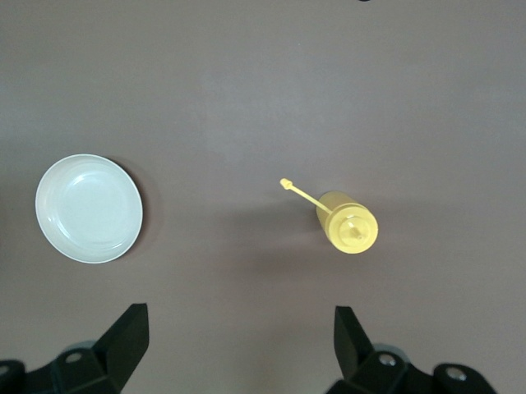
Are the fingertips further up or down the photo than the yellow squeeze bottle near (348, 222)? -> Down.
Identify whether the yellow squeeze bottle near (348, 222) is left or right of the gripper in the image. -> right
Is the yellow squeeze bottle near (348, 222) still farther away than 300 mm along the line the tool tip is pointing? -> No.
